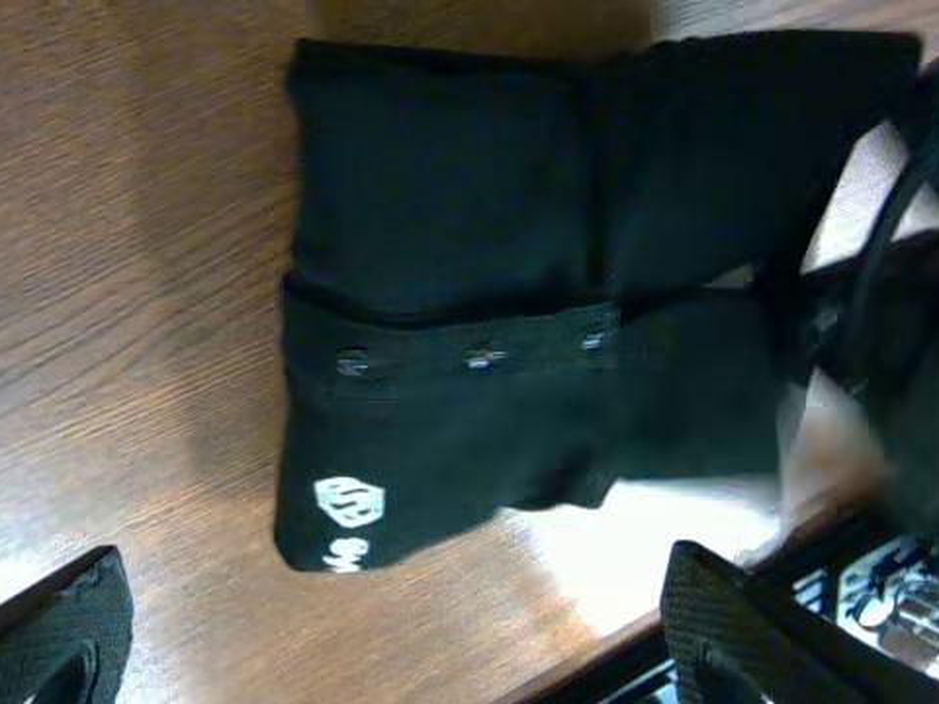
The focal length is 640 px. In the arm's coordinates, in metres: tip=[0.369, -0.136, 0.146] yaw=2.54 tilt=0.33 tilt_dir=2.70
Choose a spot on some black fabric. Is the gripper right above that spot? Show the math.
Black fabric: pixel (527, 364)
Where the gripper would land: (259, 281)
Gap right in the image ≈ 0.081 m
Gap up in the image ≈ -0.019 m
Image right, in the arm's axes = (cos(yaw), sin(yaw)) = (cos(2.54), sin(2.54)) = (-0.824, 0.566)
Image up, in the arm's axes = (-sin(yaw), cos(yaw)) = (-0.566, -0.824)
Move = gap right * image right + gap up * image up = 0.081 * (-0.824, 0.566) + (-0.019) * (-0.566, -0.824) = (-0.056, 0.062) m
Goal = tip + move = (0.369, -0.136) + (-0.056, 0.062) = (0.313, -0.074) m
Length of the move = sqrt((-0.056)^2 + 0.062^2) = 0.084 m
Lined up (within 0.02 m)? 0.084 >= 0.02, so no
